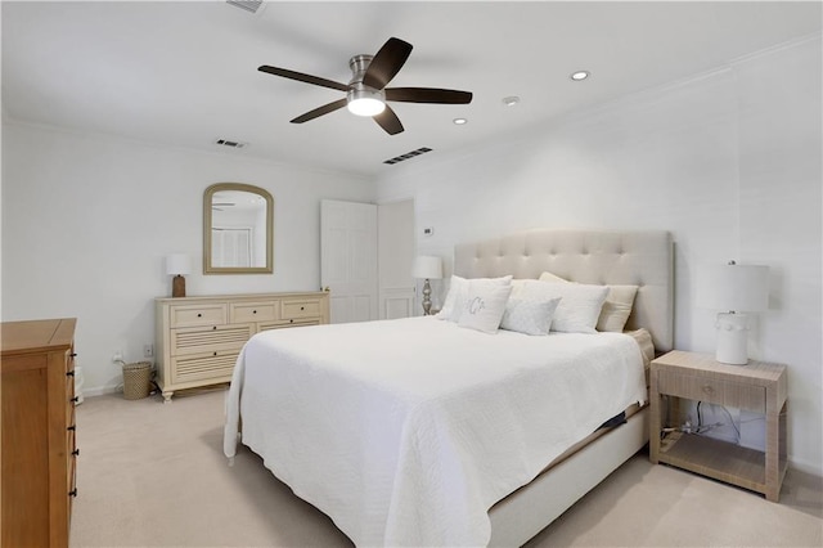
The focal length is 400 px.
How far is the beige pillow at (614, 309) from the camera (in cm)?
288.3
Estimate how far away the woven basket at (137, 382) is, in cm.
379.9
